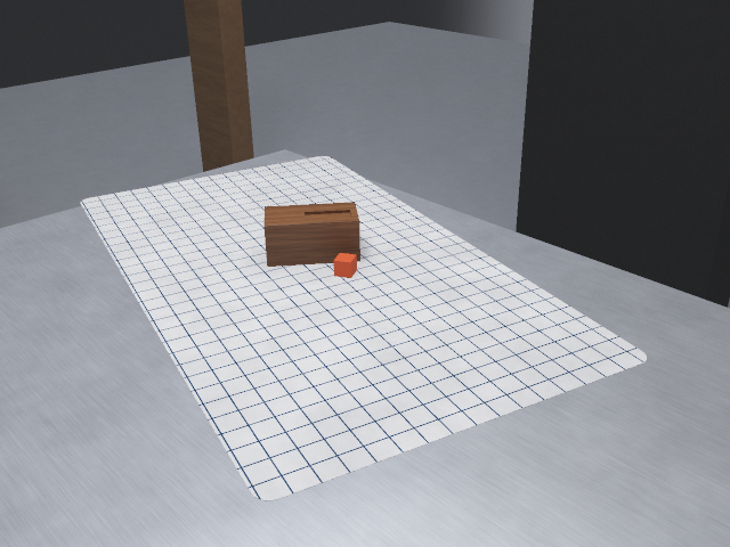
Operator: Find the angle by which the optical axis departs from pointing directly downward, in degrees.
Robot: 63 degrees
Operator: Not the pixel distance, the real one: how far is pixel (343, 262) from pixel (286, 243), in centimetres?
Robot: 7 centimetres
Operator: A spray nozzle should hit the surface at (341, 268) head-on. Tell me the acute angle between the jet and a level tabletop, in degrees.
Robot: 0 degrees
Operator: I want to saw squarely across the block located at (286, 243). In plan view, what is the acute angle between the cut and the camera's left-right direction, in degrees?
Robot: 85 degrees
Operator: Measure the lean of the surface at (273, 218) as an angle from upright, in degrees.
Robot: 90 degrees
